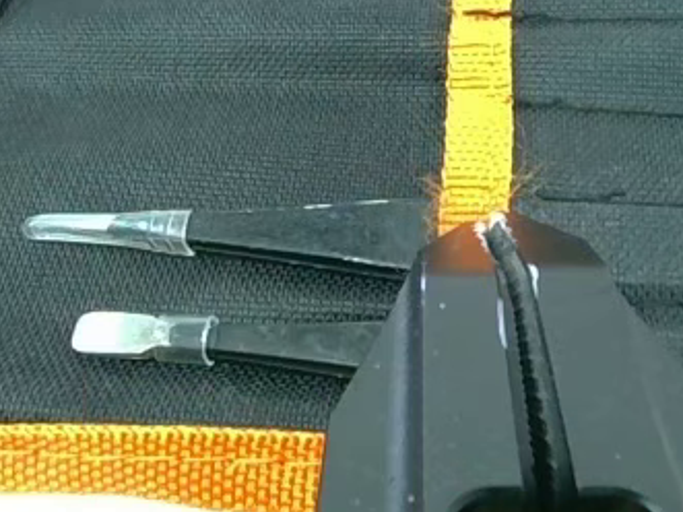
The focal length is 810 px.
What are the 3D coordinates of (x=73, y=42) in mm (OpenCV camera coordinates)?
(-45, -36, 140)

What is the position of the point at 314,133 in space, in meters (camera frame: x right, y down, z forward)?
(-0.004, -0.019, 0.124)

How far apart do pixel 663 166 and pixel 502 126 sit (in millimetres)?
24

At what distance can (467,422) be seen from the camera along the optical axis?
0.062m

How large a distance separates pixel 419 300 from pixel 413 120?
0.050m

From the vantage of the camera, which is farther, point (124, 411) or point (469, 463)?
point (124, 411)

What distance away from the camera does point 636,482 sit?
58mm

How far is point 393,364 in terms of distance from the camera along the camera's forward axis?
2.80 inches

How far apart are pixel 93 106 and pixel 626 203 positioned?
0.275 feet

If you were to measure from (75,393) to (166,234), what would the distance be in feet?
0.078

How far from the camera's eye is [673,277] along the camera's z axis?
0.102 metres

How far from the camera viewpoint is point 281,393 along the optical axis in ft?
0.338

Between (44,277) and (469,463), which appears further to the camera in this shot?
(44,277)

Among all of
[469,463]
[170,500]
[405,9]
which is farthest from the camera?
[405,9]

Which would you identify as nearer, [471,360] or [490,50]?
[471,360]

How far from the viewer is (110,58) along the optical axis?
136 mm

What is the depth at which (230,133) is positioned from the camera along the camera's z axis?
12.5 cm

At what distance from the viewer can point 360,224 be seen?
4.38 inches

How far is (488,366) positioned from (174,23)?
94mm

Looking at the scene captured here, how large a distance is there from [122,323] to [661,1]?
95 mm

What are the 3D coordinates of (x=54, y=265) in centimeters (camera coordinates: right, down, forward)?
(-4.0, 0.1, 11.8)

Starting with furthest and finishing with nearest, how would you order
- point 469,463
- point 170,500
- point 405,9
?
point 405,9
point 170,500
point 469,463

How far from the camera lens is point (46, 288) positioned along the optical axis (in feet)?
0.381
